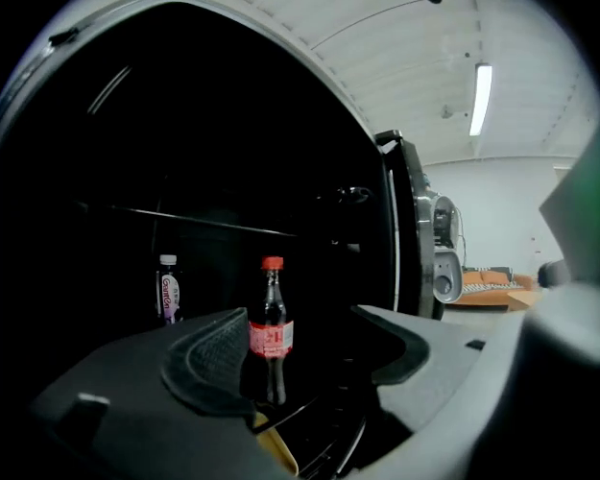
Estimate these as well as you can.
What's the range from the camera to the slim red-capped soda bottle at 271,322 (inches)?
Close to 6.4in.
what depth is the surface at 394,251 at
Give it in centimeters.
I'd estimate 19.2cm.
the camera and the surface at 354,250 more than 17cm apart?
yep
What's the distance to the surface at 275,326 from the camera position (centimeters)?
The camera is 16.1cm from the surface at 275,326.
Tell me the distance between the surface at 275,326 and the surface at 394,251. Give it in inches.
Around 7.7in, point to point.
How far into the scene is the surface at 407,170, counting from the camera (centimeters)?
About 18.2cm.
